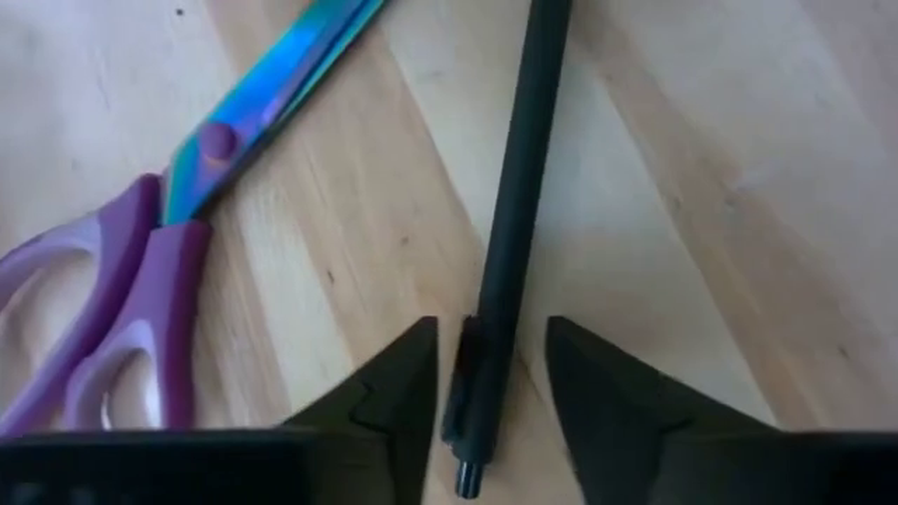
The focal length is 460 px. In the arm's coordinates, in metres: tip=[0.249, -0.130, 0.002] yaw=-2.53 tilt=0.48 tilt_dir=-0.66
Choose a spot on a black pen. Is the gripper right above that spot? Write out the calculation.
Black pen: at (508, 239)
Going straight down, the gripper lands at: (494, 335)
Offset right in the image: about 0.005 m
Offset up in the image: about 0.022 m
Image right, in the arm's axes = (cos(yaw), sin(yaw)) = (cos(-2.53), sin(-2.53)) = (-0.819, -0.574)
Image up, in the arm's axes = (-sin(yaw), cos(yaw)) = (0.574, -0.819)
Move = offset right * image right + offset up * image up = 0.005 * (-0.819, -0.574) + 0.022 * (0.574, -0.819) = (0.009, -0.021) m
New position = tip + move = (0.249, -0.130) + (0.009, -0.021) = (0.258, -0.151) m
Distance to move = sqrt(0.009^2 + (-0.021)^2) = 0.023 m
Lined up (within 0.02 m)? 0.023 >= 0.02, so no
